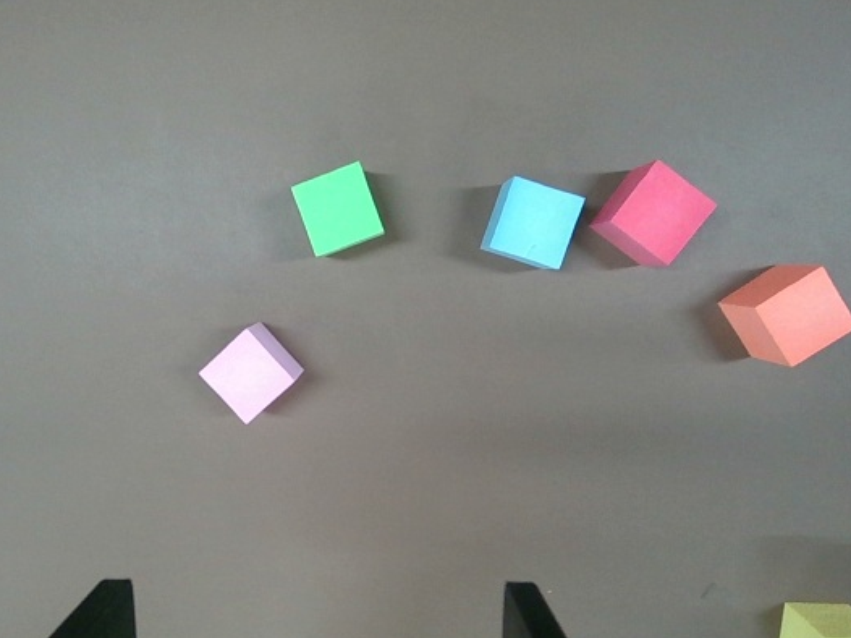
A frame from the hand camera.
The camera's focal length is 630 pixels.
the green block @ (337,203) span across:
6.1cm.
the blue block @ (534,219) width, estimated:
6.4cm.
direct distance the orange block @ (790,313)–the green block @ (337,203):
38.1cm.
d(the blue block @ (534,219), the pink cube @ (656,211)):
9.7cm.
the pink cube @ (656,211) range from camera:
50.0cm.
